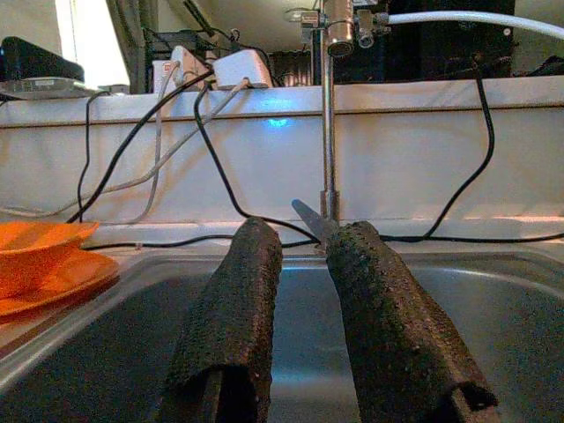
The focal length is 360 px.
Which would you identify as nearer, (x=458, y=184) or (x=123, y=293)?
(x=123, y=293)

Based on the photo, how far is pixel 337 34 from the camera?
0.281 m

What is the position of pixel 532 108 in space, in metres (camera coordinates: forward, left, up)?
(0.484, -0.344, 0.130)

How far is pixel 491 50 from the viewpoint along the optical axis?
1.683 ft

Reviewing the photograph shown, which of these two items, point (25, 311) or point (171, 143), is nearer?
point (25, 311)

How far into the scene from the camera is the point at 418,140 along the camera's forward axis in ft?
1.669

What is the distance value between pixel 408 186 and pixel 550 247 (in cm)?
19.8

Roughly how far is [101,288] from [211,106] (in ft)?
0.905

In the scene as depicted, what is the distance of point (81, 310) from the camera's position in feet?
1.120

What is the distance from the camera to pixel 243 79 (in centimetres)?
47.0

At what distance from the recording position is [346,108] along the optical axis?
0.488 metres

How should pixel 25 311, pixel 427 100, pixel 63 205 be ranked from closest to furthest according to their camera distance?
pixel 25 311 → pixel 427 100 → pixel 63 205

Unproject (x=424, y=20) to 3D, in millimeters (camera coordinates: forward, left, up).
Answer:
(289, -117, 150)

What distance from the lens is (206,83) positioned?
0.517 meters

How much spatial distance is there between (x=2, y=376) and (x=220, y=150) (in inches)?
14.26

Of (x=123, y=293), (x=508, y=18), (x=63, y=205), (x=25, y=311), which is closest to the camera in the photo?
(x=508, y=18)

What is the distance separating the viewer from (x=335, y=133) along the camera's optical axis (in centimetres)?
51.5

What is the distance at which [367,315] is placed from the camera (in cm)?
7.3

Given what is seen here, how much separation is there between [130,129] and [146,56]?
5.25 inches

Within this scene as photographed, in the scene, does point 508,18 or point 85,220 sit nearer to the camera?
point 508,18

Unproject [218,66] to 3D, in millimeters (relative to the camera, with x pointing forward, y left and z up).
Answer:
(482, 85, 187)

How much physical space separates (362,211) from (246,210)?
6.92 inches

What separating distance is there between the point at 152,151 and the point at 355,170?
0.994ft
